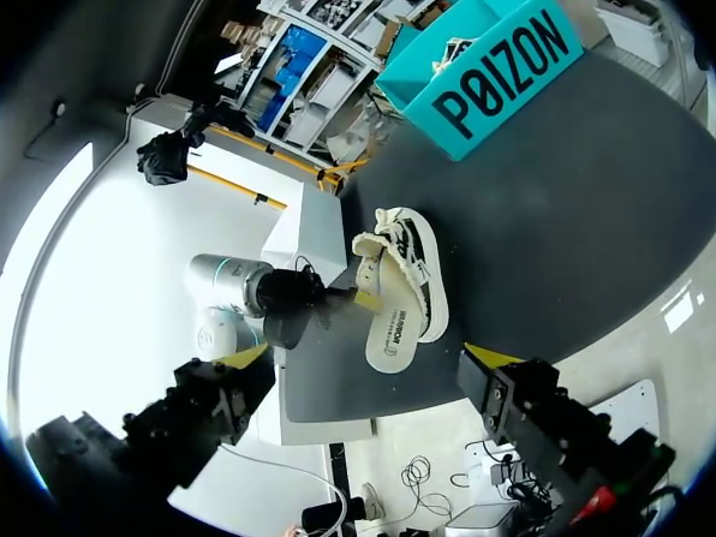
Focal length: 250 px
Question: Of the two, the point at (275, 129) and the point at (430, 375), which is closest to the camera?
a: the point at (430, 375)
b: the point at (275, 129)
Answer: a: the point at (430, 375)

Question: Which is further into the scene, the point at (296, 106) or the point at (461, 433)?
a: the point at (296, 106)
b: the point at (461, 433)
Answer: a: the point at (296, 106)

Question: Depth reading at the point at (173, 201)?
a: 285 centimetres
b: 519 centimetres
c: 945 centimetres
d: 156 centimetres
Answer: d: 156 centimetres

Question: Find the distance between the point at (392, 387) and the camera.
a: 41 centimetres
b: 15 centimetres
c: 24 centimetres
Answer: a: 41 centimetres

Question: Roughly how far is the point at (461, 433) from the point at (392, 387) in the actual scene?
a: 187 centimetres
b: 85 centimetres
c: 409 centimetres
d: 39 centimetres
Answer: b: 85 centimetres

